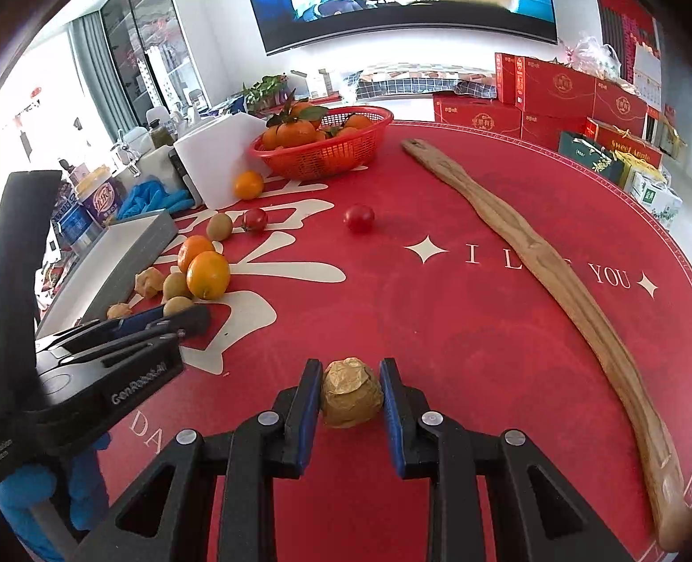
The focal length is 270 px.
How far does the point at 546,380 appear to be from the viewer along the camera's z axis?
0.102 m

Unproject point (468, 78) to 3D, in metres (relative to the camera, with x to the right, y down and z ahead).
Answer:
(0.634, -1.083, 1.042)

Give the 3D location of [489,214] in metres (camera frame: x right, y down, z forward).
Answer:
(0.107, -0.051, 0.180)

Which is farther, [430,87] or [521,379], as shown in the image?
[430,87]

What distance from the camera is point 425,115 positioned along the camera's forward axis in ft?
4.058

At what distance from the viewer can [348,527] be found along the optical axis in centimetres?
8.0

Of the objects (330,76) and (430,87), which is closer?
(430,87)

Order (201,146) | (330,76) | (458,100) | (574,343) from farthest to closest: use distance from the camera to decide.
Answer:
1. (330,76)
2. (458,100)
3. (201,146)
4. (574,343)

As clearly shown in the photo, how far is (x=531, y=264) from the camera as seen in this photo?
5.69 inches

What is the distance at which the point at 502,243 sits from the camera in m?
0.169

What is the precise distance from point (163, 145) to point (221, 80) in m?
1.948

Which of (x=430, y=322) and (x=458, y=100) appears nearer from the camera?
(x=430, y=322)

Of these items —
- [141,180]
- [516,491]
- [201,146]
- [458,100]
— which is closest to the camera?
[516,491]

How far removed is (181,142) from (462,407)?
13.29 inches

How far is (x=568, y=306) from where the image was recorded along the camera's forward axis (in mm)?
119

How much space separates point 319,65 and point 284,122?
1713mm

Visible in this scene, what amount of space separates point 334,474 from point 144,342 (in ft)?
0.336

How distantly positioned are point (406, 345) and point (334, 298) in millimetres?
54

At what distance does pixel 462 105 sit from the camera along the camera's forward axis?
99.6cm

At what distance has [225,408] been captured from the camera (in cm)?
12.9

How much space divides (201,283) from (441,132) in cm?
35.6

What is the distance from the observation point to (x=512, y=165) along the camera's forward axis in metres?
0.244

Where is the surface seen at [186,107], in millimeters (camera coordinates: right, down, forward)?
(-1341, -1486, 1671)
